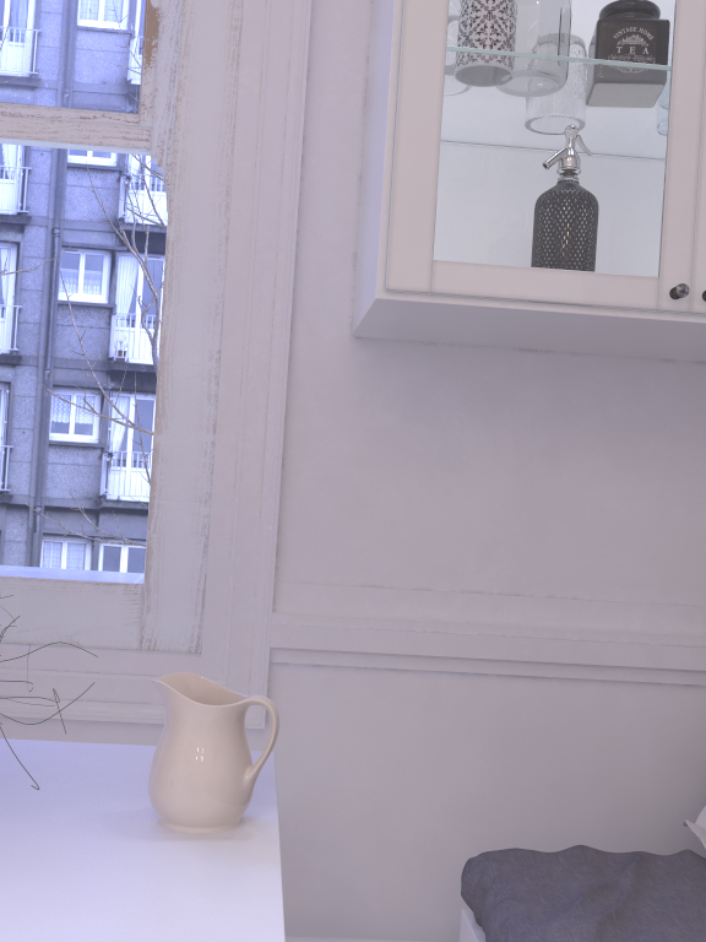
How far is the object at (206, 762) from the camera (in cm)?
118.6
